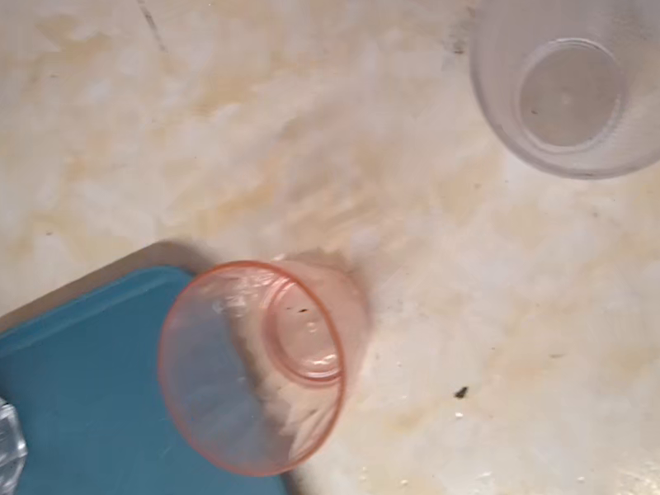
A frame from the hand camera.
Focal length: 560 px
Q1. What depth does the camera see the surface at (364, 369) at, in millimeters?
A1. around 270 mm

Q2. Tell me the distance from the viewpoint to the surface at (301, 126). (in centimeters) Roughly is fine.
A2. around 28 cm

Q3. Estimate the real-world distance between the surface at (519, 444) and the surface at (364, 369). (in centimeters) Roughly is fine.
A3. around 8 cm

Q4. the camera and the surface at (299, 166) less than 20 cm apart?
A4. nope

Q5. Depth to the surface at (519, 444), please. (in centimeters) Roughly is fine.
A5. around 25 cm

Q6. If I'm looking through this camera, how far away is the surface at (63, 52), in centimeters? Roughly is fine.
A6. around 31 cm

